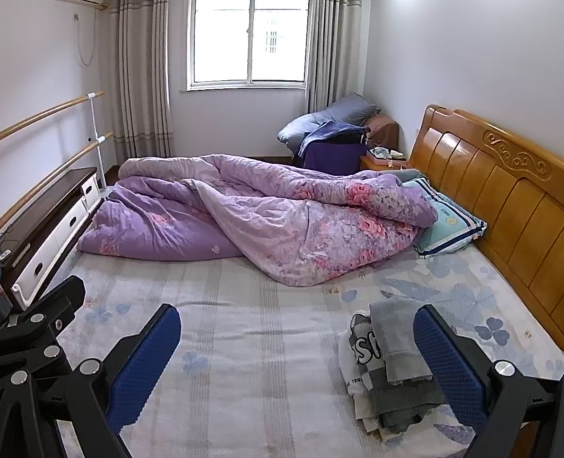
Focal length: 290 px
From where the picture was taken, the wooden headboard seen at (532, 211) is about 0.93 m away.
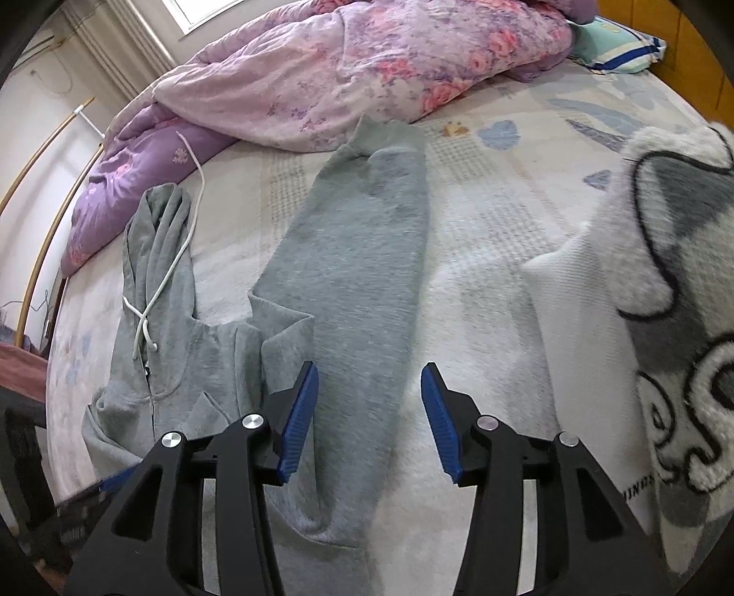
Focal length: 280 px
From where the picture was taken, the surface at (207, 352) is about 0.26 m away.
